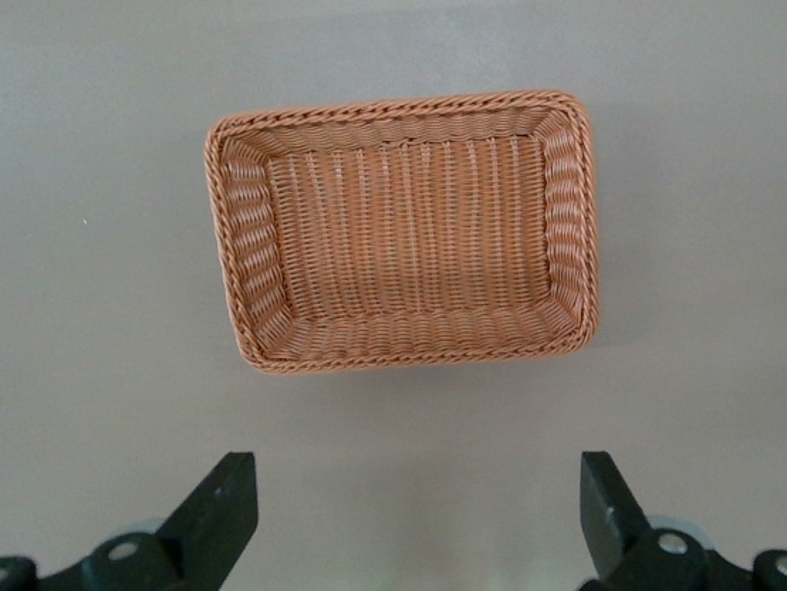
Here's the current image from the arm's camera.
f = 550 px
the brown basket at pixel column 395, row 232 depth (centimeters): 55
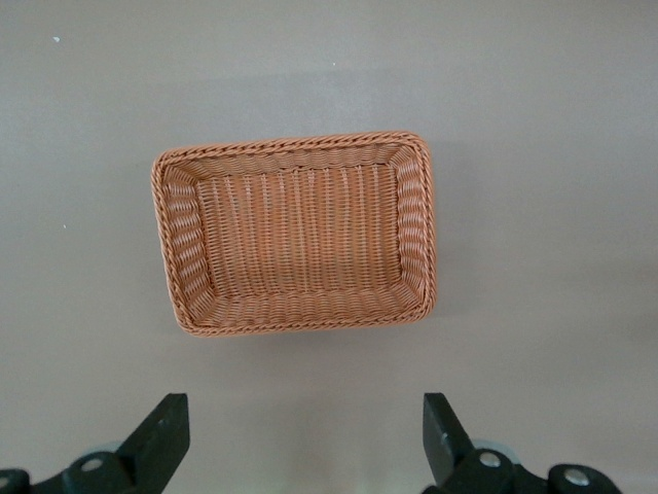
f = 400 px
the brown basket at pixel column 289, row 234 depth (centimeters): 55
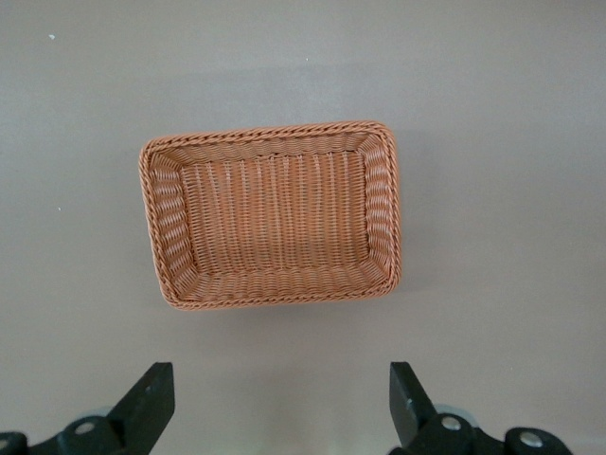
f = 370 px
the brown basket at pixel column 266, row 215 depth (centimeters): 55
